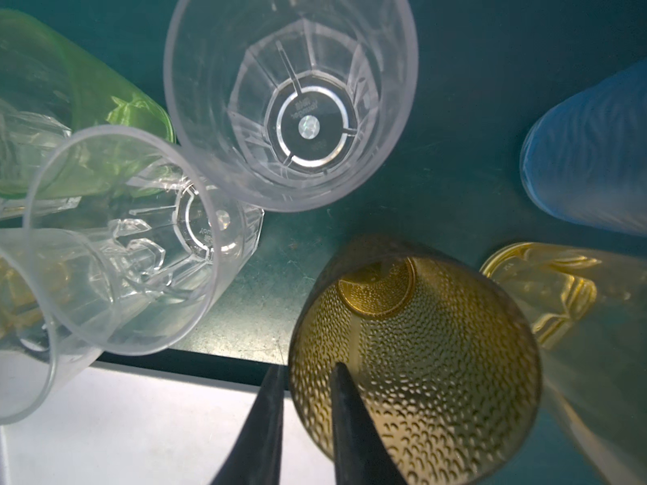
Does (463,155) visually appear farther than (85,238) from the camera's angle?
Yes

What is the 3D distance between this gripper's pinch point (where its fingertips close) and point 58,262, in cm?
12.0

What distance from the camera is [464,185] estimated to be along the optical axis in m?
0.175

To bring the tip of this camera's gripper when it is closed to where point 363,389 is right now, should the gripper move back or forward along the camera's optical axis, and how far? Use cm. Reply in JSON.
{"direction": "forward", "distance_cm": 2.3}

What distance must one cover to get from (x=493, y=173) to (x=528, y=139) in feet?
0.077

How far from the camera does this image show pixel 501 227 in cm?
17.8

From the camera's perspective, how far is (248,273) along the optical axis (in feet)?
0.625

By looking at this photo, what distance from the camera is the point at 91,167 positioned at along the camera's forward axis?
111mm

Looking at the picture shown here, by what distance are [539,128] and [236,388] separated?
0.806 feet

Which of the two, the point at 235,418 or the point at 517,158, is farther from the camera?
the point at 235,418

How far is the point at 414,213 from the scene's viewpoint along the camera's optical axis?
179 mm

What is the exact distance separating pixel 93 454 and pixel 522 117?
393mm

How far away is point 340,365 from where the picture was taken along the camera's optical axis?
0.309 feet

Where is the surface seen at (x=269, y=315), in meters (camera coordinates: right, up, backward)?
(-0.039, -0.049, -0.195)

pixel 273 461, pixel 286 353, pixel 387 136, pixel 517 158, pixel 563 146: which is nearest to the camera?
pixel 273 461

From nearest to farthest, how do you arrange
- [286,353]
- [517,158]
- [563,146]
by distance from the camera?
[563,146] < [517,158] < [286,353]

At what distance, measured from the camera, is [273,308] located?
19.4 centimetres

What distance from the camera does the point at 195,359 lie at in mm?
203

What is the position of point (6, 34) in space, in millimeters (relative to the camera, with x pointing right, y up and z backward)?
(-139, 85, -103)

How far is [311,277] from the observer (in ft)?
0.619

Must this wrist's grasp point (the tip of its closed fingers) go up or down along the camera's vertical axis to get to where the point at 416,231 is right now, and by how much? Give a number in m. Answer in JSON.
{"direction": "up", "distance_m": 0.054}

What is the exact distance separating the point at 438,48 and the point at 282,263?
15.6 centimetres

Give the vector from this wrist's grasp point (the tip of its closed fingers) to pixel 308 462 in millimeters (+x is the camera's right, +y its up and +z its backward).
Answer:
(-4, -107, -113)

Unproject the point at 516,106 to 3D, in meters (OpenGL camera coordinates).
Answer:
(0.112, 0.074, -0.166)

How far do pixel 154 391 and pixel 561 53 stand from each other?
1.122 feet

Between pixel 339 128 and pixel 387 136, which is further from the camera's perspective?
pixel 339 128
